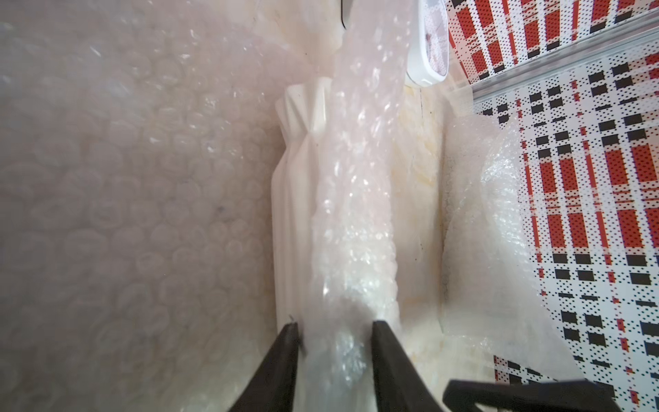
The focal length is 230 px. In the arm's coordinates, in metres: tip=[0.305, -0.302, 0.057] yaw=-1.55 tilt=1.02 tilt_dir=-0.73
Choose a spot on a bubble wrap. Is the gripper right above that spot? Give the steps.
Bubble wrap: at (142, 143)
Going straight down, the gripper lands at: (331, 334)
Offset right in the image ≈ -0.064 m
Offset up in the image ≈ 0.071 m
Image right, in the arm's axes = (cos(yaw), sin(yaw)) = (cos(-1.55), sin(-1.55)) = (0.021, -1.000)
Image up, in the arm's axes = (-sin(yaw), cos(yaw)) = (1.000, 0.021)
Move = offset right * image right + offset up * image up = -0.064 * (0.021, -1.000) + 0.071 * (1.000, 0.021) = (0.070, 0.065) m
New position = tip + move = (0.305, -0.302) + (0.070, 0.065) = (0.375, -0.237) m
Distance to move = sqrt(0.070^2 + 0.065^2) = 0.096 m
Lined up (within 0.02 m)? 0.096 >= 0.02, so no
